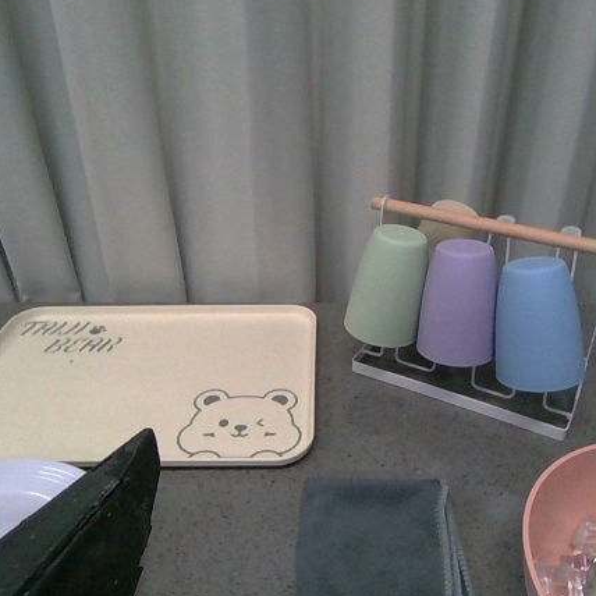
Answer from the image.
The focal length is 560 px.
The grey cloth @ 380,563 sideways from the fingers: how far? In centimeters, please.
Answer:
2.7 to the right
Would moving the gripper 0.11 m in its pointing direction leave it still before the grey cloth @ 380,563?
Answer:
yes
